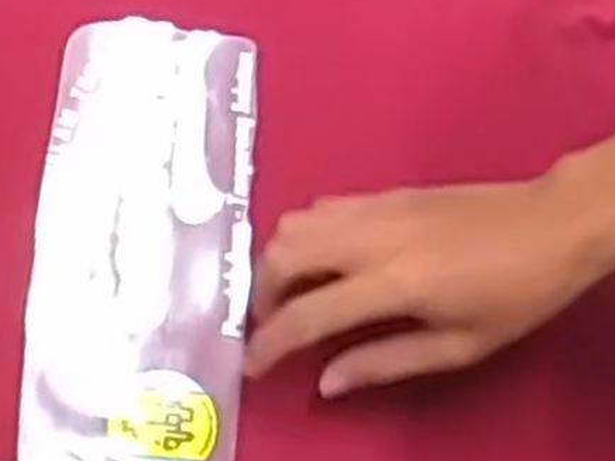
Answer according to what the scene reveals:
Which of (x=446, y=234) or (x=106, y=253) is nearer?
(x=446, y=234)

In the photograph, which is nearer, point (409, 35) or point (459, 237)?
point (459, 237)

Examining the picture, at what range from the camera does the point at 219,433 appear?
54.6 cm

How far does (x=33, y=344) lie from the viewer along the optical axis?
0.536m

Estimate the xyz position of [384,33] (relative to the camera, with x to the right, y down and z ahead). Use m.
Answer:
(0.041, -0.112, 0.648)

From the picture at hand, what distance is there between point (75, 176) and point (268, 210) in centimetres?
11.9

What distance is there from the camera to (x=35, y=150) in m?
0.575

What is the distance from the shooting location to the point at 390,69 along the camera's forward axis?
0.655 metres

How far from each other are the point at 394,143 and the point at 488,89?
6.5cm

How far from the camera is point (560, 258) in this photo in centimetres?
49.1

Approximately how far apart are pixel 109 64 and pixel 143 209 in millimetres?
84

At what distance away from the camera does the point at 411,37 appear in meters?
0.654

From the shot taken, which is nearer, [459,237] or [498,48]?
[459,237]

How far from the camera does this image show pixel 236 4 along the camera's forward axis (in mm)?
615

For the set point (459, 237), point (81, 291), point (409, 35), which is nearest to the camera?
point (459, 237)

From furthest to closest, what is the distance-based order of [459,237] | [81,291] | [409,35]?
[409,35]
[81,291]
[459,237]

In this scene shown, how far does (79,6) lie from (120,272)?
15.4 cm

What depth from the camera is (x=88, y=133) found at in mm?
580

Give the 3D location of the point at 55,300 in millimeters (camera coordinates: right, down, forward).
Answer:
(-125, 36, 546)

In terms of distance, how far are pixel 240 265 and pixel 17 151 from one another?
0.433 ft

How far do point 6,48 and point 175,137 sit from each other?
0.106m

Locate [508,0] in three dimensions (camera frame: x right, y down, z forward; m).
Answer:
(0.112, -0.133, 0.674)

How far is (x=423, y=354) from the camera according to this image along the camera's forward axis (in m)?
0.513
